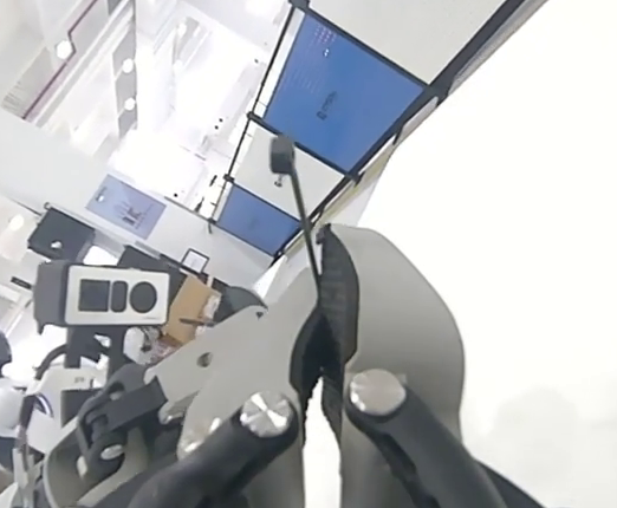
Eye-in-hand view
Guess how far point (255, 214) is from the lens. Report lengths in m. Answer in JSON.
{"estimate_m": 5.47}
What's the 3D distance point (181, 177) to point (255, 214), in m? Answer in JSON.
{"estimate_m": 2.82}
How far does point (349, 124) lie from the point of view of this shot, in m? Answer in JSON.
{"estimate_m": 3.98}
